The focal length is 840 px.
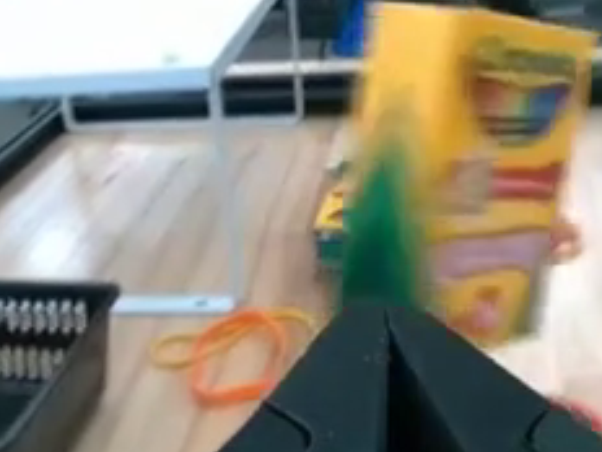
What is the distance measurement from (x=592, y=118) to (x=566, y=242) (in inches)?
8.89

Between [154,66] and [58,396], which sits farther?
[154,66]

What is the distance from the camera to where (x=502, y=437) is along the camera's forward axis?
0.07m

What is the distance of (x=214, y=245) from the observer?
53.0 centimetres

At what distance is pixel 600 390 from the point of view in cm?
37.2

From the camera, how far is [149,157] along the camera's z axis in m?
0.69

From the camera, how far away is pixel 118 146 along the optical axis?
2.331 feet

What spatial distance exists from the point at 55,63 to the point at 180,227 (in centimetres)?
16.3

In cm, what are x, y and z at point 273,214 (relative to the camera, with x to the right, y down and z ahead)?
(-1.8, -0.8, 56.7)

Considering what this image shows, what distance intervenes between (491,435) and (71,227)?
0.53 metres

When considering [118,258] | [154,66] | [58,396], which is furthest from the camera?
[118,258]

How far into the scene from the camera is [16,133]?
0.70 metres

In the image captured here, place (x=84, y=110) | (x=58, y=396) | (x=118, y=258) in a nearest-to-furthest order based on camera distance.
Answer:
(x=58, y=396) < (x=118, y=258) < (x=84, y=110)

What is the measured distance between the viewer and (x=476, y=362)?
8.6 centimetres

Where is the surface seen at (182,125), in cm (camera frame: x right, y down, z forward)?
(-10.5, -8.9, 74.5)

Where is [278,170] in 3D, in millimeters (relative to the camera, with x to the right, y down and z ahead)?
(-17, -42, 633)

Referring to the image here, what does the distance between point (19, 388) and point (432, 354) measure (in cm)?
35.2

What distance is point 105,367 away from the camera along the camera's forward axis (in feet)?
1.26

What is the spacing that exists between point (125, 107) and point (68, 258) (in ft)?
0.88

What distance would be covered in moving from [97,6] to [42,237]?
159 mm

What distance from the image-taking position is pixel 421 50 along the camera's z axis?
0.691 ft

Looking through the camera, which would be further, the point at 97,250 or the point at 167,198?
the point at 167,198
